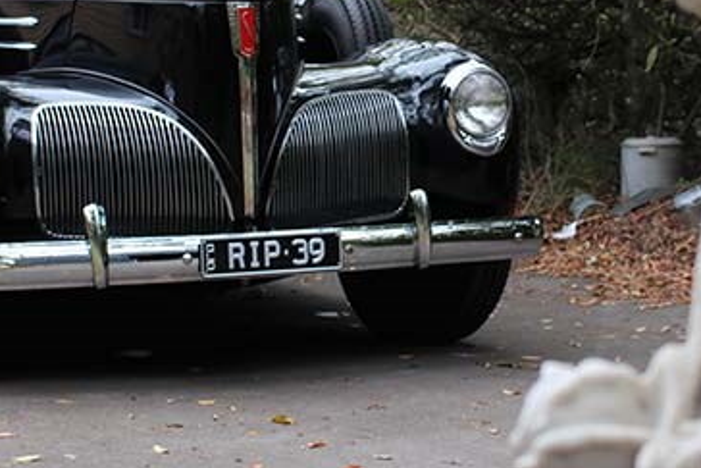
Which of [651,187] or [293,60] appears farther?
[651,187]

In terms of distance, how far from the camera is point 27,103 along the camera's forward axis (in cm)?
654

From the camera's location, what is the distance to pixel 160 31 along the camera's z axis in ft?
22.8

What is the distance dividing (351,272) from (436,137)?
59 cm

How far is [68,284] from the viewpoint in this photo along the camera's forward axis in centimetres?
627

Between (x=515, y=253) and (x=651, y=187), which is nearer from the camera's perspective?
(x=515, y=253)

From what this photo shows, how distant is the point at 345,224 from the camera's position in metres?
6.85

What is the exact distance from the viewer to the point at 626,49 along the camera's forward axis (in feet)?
36.2

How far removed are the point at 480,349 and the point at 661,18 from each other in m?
3.91

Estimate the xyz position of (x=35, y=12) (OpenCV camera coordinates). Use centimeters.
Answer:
(-117, -83, 707)

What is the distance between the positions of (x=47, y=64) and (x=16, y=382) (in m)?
1.20

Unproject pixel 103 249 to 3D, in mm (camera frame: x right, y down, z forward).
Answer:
(-818, 50, 6297)

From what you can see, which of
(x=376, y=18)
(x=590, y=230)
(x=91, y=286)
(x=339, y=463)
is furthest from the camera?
(x=590, y=230)

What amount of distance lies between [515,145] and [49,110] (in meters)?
1.73

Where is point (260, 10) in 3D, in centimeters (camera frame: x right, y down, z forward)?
(-33, -83, 698)

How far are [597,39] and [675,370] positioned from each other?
9899 mm

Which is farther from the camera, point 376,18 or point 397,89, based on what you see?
point 376,18

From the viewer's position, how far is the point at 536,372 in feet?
21.7

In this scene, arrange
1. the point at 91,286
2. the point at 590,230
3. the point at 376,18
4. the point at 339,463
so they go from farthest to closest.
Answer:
the point at 590,230 > the point at 376,18 > the point at 91,286 > the point at 339,463

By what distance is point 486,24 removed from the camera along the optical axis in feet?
37.4

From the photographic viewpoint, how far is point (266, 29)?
699cm

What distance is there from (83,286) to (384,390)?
3.53 feet

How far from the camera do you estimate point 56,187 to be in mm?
6410
